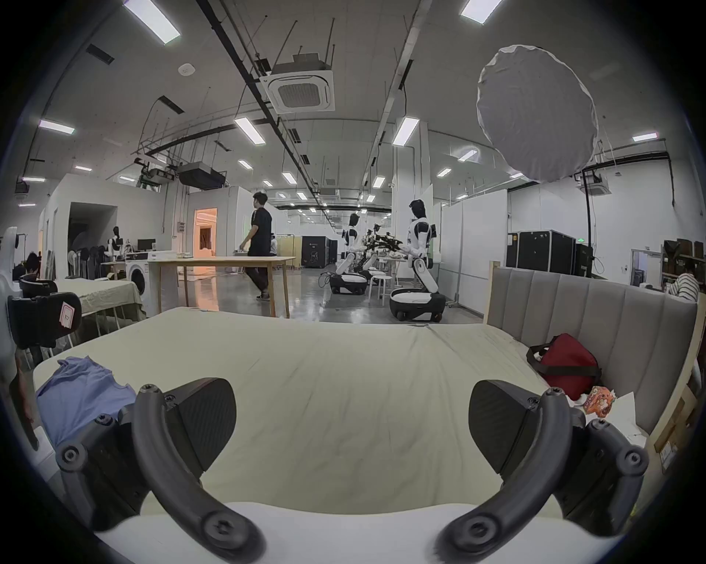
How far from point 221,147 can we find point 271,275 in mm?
7844

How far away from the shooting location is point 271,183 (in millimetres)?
7579

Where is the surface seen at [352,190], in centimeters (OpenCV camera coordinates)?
(-4.7, -388.5, 825.3)

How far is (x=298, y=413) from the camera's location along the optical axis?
412mm

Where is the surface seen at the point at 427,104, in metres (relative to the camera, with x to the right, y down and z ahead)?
(1.969, -4.709, 3.984)

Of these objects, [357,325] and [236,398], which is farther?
[357,325]

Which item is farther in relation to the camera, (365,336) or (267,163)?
(267,163)

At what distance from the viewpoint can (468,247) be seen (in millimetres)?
2892

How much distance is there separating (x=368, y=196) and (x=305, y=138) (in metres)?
3.343

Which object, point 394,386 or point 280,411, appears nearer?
point 280,411

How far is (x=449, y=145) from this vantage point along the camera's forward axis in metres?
5.796

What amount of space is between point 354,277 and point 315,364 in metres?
3.237

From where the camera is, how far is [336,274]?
153.53 inches

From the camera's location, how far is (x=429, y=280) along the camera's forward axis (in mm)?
2516

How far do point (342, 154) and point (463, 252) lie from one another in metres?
6.589

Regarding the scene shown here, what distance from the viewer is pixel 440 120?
15.200ft

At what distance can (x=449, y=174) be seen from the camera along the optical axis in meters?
7.509

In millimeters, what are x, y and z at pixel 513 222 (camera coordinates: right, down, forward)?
(6212, -2306, 6331)

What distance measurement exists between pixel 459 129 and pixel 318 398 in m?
7.552

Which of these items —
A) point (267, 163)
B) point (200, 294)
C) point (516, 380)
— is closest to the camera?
point (516, 380)

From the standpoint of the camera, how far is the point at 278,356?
681 mm

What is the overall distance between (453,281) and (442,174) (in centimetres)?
629.7

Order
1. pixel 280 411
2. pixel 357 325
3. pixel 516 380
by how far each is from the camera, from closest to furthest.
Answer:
pixel 280 411 < pixel 516 380 < pixel 357 325
